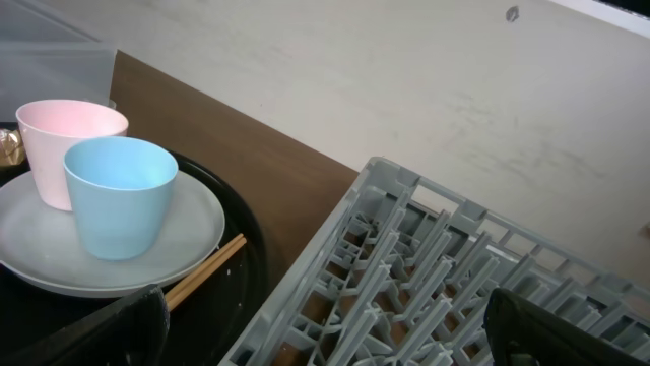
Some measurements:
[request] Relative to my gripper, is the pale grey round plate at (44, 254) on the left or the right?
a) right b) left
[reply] b
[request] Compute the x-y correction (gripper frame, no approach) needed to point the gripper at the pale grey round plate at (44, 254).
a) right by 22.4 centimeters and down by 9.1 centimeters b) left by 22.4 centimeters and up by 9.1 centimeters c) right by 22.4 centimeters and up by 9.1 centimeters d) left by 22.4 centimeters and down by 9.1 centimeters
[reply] d
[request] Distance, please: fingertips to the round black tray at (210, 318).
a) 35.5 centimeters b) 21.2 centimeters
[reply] b
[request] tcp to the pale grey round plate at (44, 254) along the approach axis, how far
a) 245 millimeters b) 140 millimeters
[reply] b
